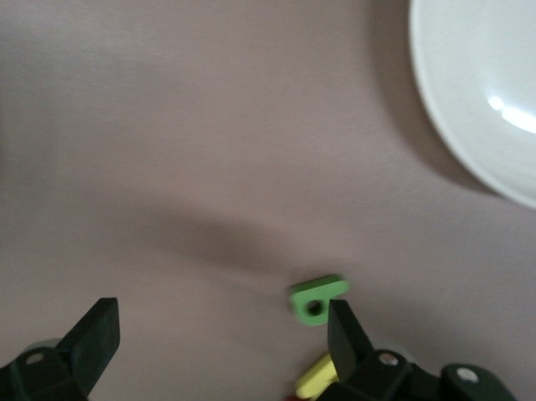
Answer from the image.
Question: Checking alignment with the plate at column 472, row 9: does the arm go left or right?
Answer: right

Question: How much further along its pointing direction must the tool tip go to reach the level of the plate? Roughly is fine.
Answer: ~3 cm

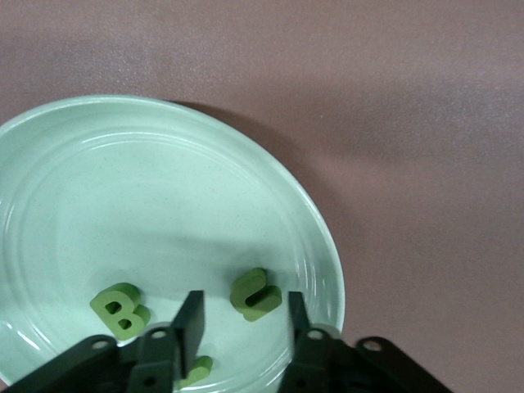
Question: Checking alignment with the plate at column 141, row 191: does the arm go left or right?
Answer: left

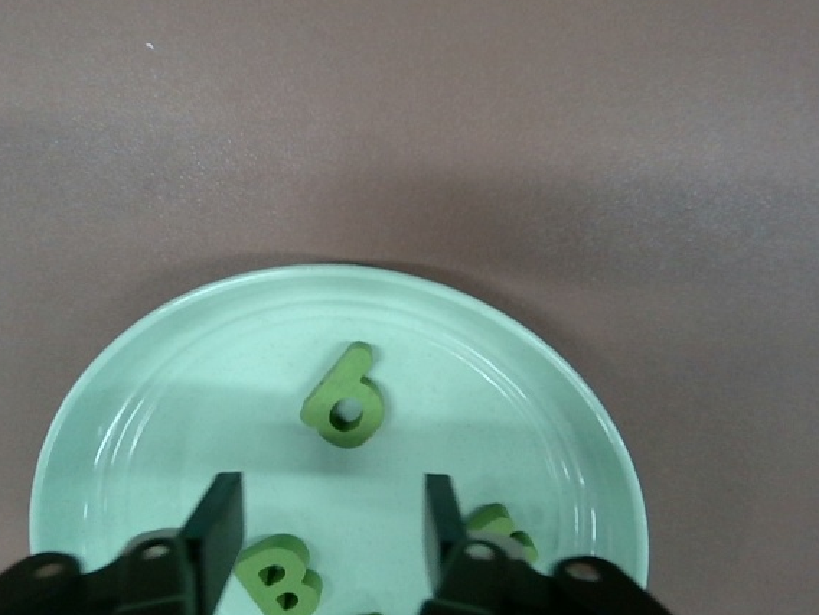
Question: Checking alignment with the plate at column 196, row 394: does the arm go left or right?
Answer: left

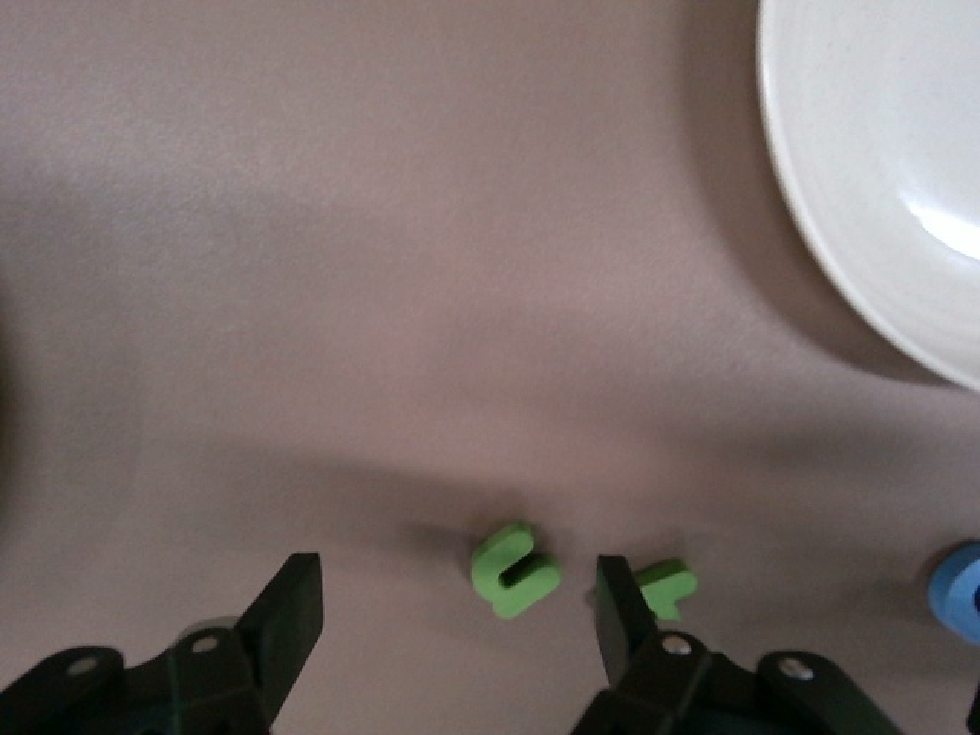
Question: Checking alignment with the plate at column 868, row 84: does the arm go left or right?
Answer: right

